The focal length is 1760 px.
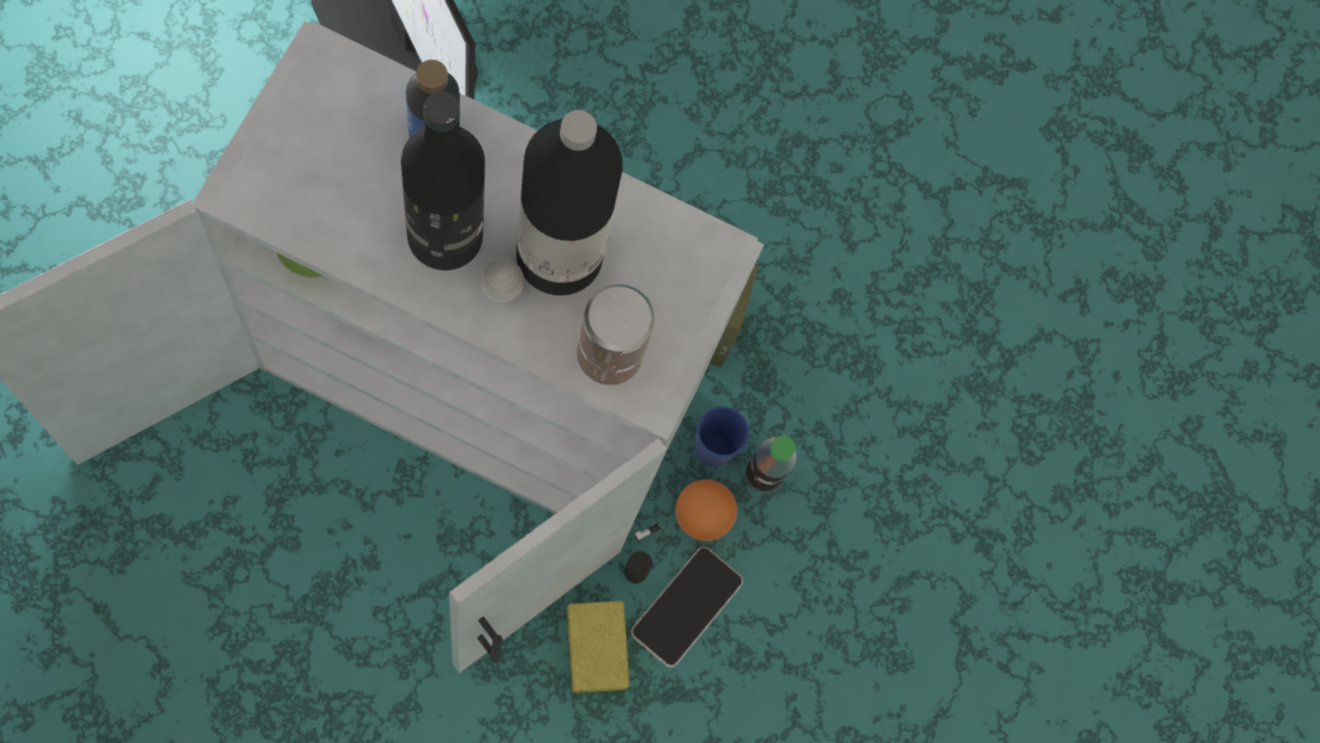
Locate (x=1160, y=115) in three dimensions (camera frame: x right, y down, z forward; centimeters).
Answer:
(71.8, -36.7, 252.7)

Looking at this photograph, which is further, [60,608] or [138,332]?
[60,608]

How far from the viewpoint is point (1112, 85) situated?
8.308 feet

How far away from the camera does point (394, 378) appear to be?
2009 millimetres

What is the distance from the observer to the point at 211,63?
239.3 cm

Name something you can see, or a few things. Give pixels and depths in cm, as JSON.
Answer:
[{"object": "bottle", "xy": [567, 203], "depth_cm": 153.8}, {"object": "bolt", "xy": [646, 533], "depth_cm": 226.1}]

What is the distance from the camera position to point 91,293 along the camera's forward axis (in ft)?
5.86

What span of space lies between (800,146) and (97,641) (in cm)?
113.3

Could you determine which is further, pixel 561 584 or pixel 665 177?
pixel 665 177

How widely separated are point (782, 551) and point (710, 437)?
176 mm

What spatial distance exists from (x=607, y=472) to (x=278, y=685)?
0.52 metres

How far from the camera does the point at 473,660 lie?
7.162 feet

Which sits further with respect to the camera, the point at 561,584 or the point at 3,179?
the point at 3,179

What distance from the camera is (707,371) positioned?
2345 millimetres

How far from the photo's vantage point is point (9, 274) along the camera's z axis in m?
2.28

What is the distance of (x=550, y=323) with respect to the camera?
5.759ft

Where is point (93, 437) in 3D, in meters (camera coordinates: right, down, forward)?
(-0.696, 0.082, 2.164)

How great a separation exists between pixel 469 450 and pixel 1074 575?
81.1cm
